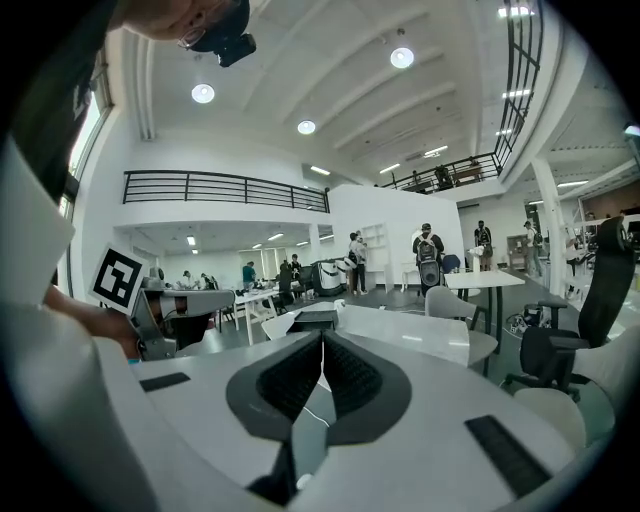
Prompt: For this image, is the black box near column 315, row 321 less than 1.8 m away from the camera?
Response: Yes.

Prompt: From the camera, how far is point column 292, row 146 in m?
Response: 4.88 m.

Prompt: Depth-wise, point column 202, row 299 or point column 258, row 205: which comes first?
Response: Point column 202, row 299.

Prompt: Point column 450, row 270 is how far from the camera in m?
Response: 2.86 m.

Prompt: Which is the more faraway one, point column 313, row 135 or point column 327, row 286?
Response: Point column 313, row 135.

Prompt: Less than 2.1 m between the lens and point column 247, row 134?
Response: No.

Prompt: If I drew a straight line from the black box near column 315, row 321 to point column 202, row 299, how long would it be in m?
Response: 0.76 m.

